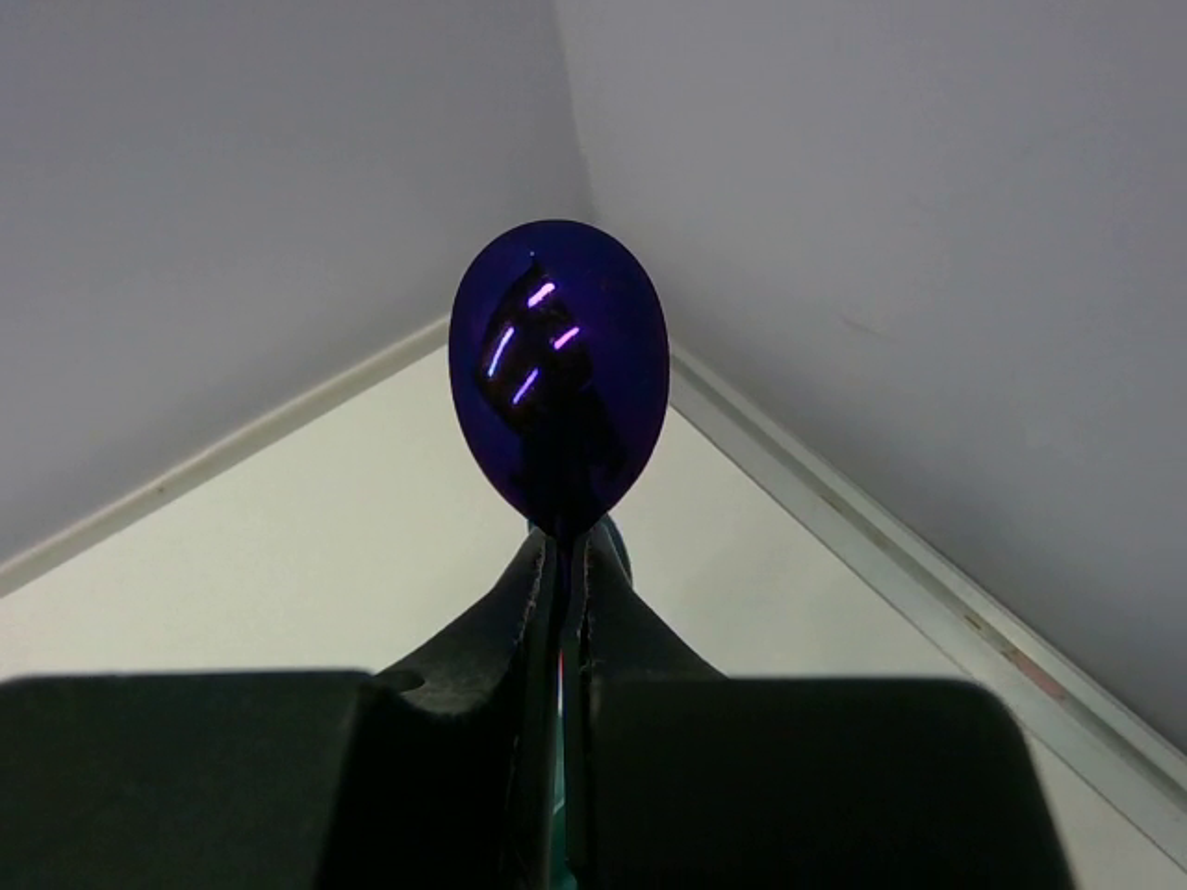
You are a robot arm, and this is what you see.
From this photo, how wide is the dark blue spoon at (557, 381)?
3.8 cm.
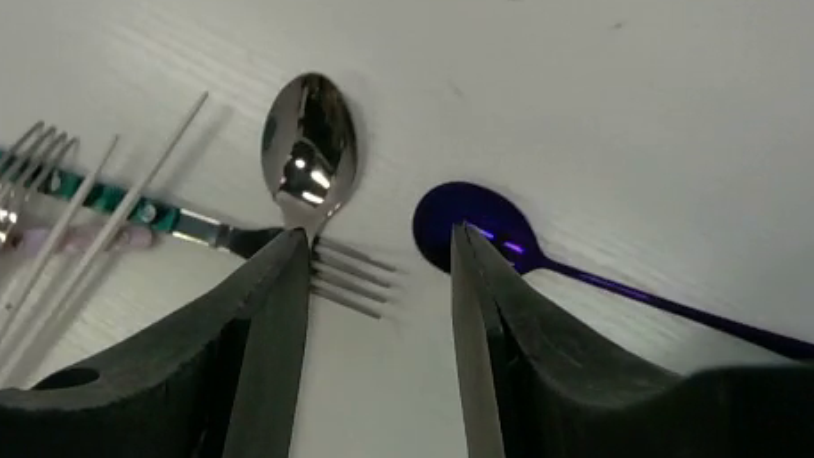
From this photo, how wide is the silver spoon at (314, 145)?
4.0 cm.
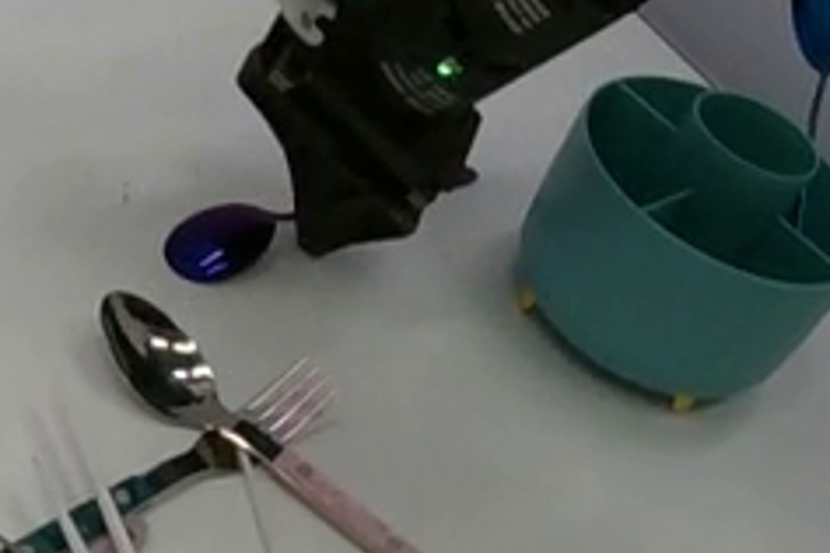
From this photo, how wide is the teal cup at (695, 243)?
13.9 cm.
